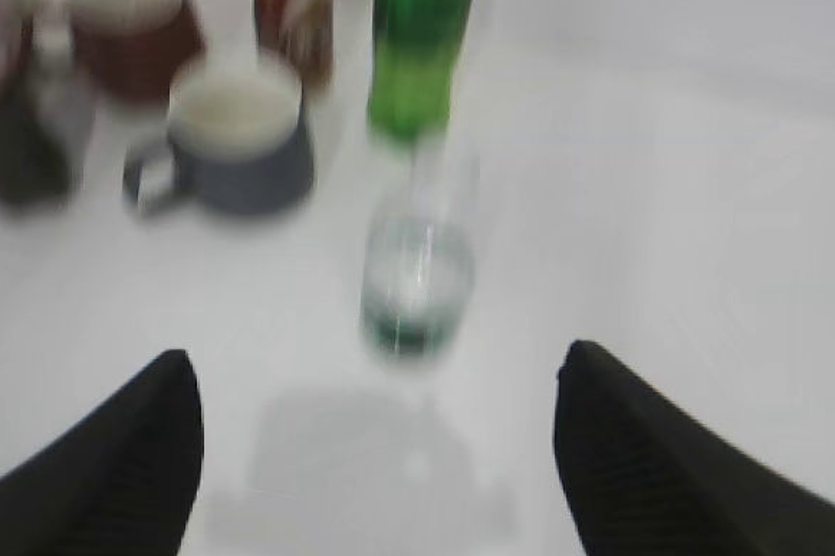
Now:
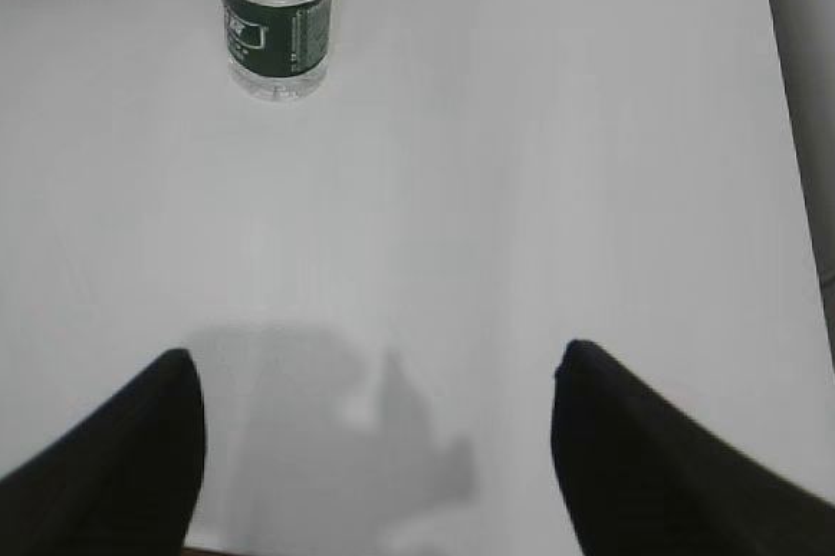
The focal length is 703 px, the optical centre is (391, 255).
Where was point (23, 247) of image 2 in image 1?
hidden
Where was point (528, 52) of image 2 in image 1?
[649, 371]
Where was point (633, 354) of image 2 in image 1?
out of view
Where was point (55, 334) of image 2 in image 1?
out of view
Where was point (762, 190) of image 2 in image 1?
out of view
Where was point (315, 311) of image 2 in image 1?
out of view
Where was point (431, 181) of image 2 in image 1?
[540, 522]
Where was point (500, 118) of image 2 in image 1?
hidden
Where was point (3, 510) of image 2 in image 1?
on the gripper
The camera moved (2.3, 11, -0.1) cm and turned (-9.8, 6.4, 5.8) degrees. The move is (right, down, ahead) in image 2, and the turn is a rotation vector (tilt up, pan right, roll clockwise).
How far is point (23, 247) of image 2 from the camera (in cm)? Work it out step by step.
Same point in image 1: hidden, so can't triangulate
Depth by eye: about 35.9 cm
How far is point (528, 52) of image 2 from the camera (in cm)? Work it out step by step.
Same point in image 1: (649, 371)
Lens distortion: small
Without the rotation = (649, 371) rotated by (9.8, -6.4, -5.8) degrees = (565, 226)
Parallax in y = 226 - 52 = 174 px
Pixels from centre = 226 - 255 = -29 px
Depth = (focal length * move down - pixels from centre * move ahead) / parallax = (703 * 11 - (-29) * (-0.1)) / 174 = (7733 - 2.9) / 174 = 7730.1 / 174 = 44.4 cm
